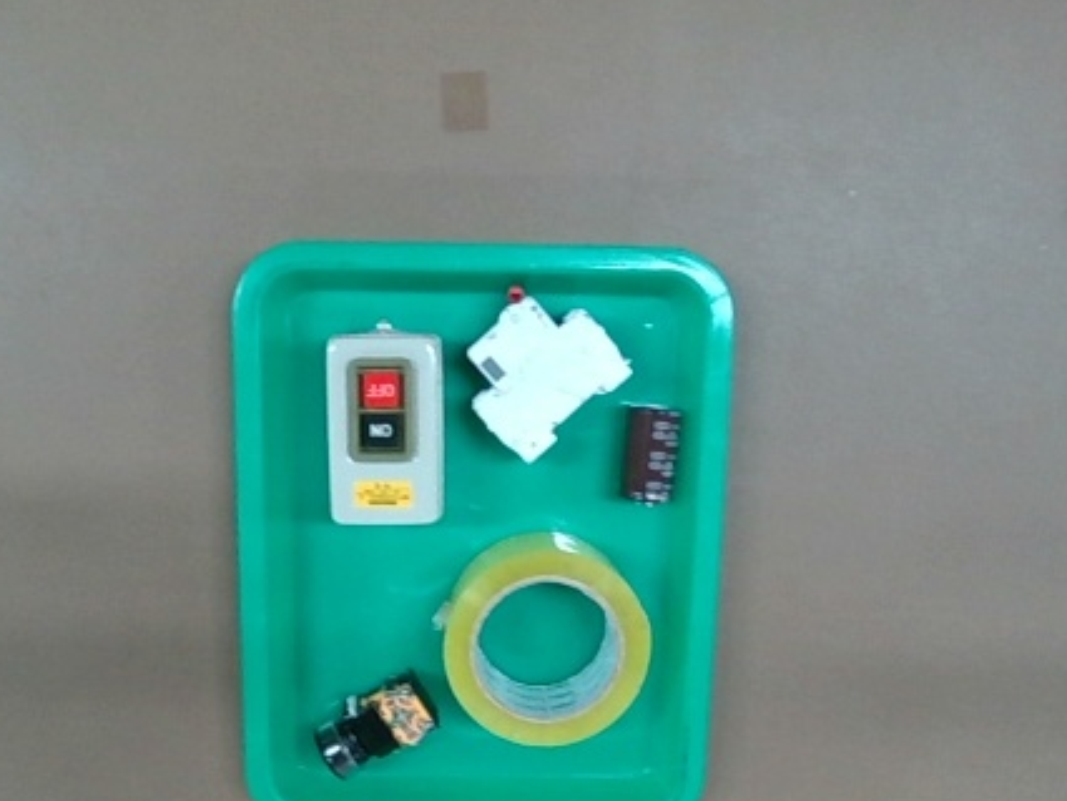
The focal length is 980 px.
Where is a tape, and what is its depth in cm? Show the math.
Pixel: (530, 714)
Endpoints: (470, 714), (614, 570)
Size in pixels = √((614 − 470)² + (714 − 570)²) = 204 px
Actual size ≈ 11.0 cm
Depth = focal length × actual size / size in pixels = 980 × 11.0 / 204 = 52.8 cm
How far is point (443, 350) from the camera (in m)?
0.54
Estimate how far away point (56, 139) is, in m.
0.52
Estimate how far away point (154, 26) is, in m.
0.51
